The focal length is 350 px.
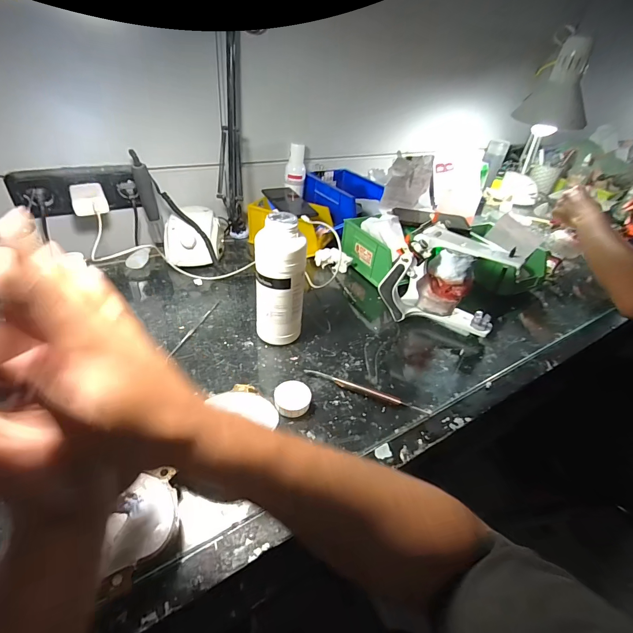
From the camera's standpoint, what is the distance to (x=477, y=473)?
1.28 meters

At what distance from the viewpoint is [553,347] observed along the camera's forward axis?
1.960ft

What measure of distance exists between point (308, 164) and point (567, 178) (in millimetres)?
1136

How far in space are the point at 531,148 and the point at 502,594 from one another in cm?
155.7

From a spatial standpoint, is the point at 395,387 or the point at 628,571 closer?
the point at 395,387

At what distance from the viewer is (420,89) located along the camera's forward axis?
1.76 metres

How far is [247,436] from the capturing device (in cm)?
22.4

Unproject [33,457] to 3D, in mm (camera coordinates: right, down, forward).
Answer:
(-132, 66, 163)

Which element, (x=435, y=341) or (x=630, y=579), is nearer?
(x=435, y=341)

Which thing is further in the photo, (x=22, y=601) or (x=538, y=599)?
(x=538, y=599)

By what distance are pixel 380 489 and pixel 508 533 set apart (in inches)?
53.23

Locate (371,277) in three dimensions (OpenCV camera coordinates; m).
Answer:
(0.112, -0.079, 0.713)

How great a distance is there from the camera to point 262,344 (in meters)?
0.53

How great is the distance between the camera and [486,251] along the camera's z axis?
0.53m

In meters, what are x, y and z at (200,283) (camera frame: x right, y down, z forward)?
(-0.216, -0.061, 0.648)

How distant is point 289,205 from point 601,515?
1.22 m

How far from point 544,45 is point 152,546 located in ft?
6.09

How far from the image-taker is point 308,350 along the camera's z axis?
0.53m

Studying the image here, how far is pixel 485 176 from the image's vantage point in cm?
119.9

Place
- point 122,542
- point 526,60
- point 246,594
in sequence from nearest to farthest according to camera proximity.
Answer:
point 122,542
point 246,594
point 526,60

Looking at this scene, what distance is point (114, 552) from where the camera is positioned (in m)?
0.28

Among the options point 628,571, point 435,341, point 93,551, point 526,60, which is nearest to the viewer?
point 93,551

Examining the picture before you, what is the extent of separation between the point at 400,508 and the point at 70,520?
0.20 meters
